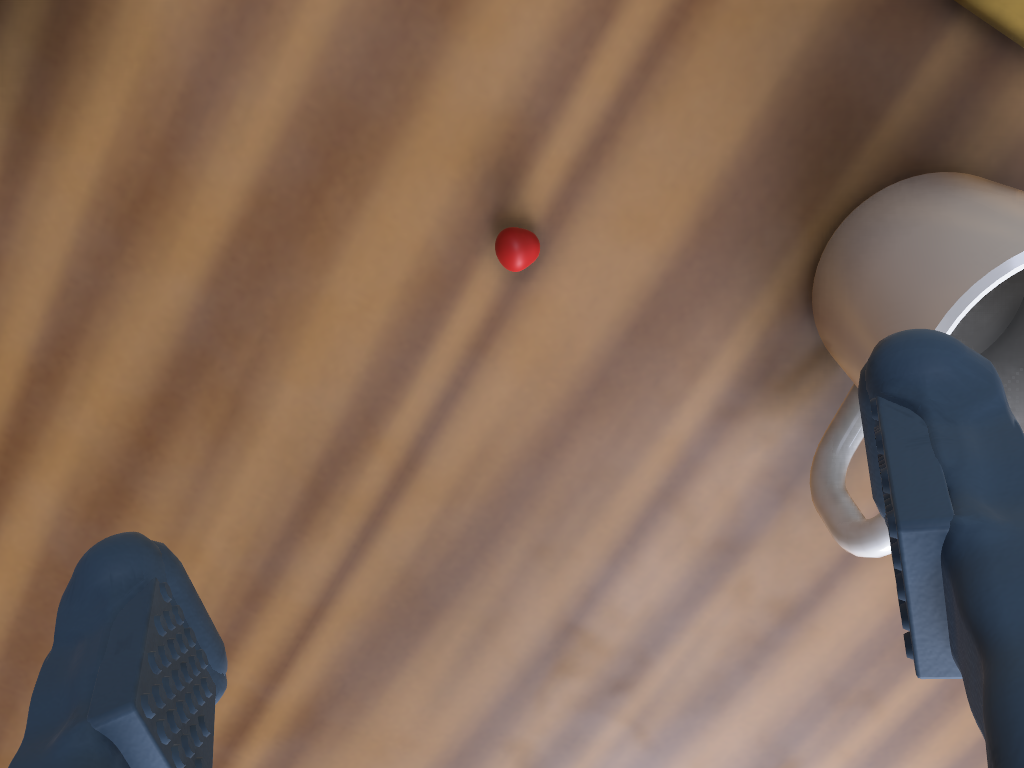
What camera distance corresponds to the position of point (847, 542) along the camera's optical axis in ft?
0.83

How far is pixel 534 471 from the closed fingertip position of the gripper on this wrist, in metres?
0.18

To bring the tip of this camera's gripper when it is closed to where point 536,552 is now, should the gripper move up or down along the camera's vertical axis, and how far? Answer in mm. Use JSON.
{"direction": "down", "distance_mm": 43}

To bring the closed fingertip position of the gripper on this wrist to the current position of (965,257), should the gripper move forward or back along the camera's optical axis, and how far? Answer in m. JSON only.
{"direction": "forward", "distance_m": 0.077}

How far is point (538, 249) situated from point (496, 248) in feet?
0.04

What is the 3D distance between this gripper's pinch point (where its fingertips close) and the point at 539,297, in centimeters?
16.4

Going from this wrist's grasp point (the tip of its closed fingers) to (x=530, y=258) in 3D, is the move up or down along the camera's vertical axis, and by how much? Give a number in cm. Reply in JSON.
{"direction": "up", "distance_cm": 5.8}

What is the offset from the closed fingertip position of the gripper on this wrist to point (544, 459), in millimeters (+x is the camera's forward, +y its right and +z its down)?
(181, 10, 7)

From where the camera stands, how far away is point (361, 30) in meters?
0.26

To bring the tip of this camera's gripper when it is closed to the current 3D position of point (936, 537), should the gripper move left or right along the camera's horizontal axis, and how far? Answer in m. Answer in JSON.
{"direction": "right", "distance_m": 0.042}

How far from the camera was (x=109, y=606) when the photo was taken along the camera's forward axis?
120 mm

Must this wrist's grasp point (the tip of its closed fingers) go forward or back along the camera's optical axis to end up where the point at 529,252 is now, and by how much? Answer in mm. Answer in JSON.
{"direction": "forward", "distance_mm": 139}

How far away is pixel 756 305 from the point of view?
0.961 ft

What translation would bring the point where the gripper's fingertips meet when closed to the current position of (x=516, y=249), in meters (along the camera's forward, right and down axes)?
(0.137, 0.000, -0.061)

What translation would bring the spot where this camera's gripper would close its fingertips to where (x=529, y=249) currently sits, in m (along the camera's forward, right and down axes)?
(0.139, 0.004, -0.061)

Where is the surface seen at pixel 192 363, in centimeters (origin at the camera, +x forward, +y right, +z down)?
(30.0, -10.8, -0.7)

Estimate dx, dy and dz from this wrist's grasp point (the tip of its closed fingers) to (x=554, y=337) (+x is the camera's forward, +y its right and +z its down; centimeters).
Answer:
(16.3, 1.3, -3.5)

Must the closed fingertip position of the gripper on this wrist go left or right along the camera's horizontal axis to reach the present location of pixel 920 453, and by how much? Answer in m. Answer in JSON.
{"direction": "right", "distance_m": 0.045}

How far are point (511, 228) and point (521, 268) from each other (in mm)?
13

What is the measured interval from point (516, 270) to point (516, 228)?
0.042ft
